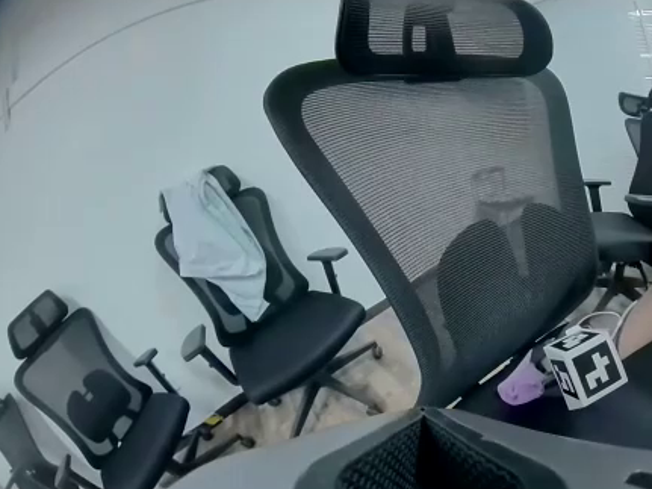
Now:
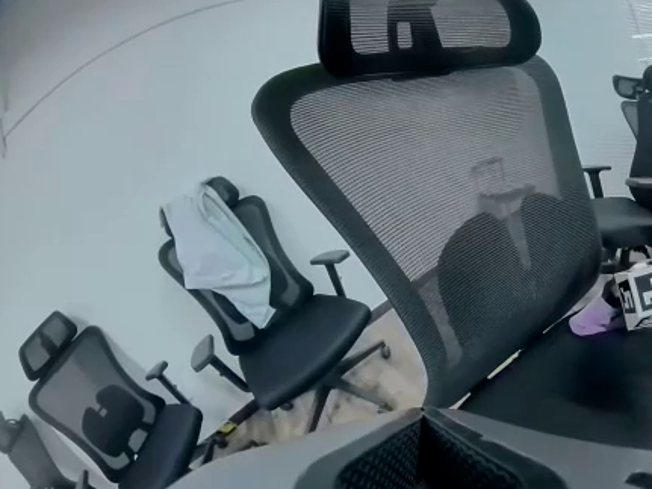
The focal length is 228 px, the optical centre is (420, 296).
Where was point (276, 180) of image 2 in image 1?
[280, 174]
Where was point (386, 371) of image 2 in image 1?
[377, 372]
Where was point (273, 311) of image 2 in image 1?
[266, 304]
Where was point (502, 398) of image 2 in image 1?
[494, 403]
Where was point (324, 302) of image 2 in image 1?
[319, 298]
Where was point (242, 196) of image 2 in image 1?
[244, 186]
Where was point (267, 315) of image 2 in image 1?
[260, 308]
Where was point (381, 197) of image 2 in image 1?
[386, 197]
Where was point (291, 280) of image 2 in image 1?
[286, 275]
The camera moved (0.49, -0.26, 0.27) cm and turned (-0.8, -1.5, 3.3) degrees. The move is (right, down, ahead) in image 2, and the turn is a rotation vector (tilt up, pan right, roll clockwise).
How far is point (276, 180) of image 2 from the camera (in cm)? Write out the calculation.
Match in image 1: (280, 174)
Lens distortion: too large to triangulate
Estimated depth ≈ 91.7 cm
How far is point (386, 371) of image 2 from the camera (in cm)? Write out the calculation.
Match in image 1: (377, 372)
Lens distortion: small
Corrected for the turn = (377, 372) rotated by (0.8, 1.5, -3.3) degrees = (388, 370)
Shift in x = 388 − 386 = 2 px, too small to triangulate
Estimated depth ≈ 110.2 cm
